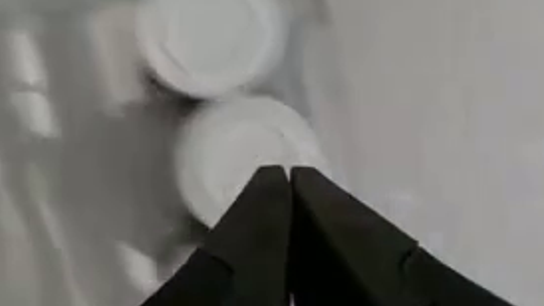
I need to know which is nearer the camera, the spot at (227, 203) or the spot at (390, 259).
spot at (390, 259)
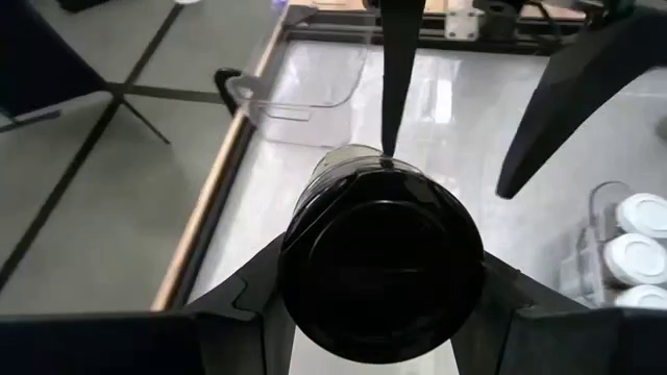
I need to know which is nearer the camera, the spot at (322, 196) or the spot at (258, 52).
spot at (322, 196)
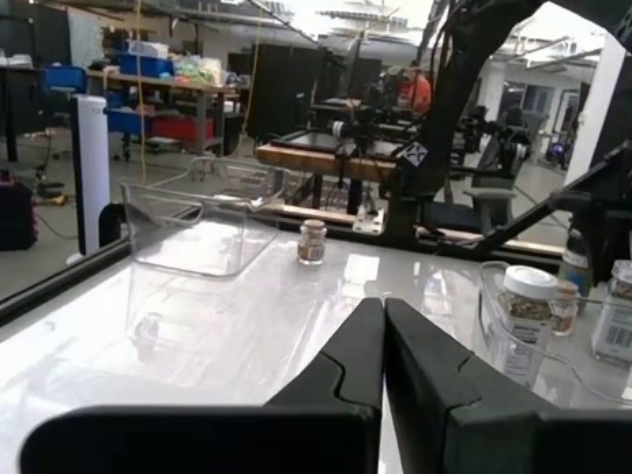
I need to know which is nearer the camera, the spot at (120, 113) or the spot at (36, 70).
spot at (36, 70)
